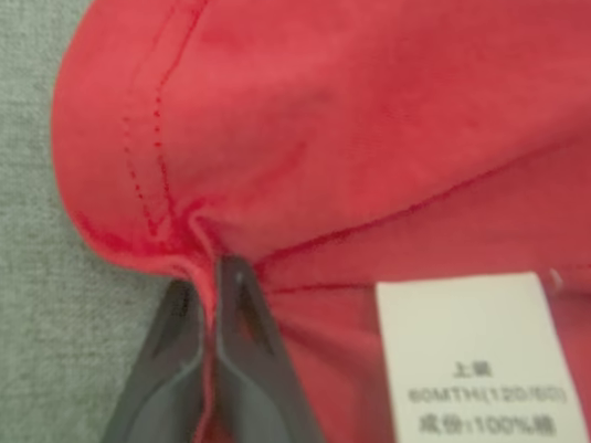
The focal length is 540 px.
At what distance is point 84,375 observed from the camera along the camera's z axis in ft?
0.26

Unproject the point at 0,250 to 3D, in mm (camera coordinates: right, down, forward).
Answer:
(-49, 5, 82)

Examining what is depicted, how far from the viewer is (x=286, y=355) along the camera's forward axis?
0.08 meters

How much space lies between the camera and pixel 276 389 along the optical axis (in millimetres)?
75

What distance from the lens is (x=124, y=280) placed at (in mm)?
89

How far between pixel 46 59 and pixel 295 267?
0.211 ft

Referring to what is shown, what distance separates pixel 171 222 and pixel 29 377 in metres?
0.04

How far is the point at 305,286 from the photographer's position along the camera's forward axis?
9.9 cm

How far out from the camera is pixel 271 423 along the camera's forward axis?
0.229ft

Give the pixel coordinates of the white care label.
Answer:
(489, 377)

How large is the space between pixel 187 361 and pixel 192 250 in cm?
2.4

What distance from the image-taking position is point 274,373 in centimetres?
7.7

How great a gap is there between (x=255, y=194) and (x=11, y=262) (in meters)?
0.04

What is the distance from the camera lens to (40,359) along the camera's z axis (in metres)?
0.08

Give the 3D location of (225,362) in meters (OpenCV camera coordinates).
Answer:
(-0.010, 0.021, 0.077)
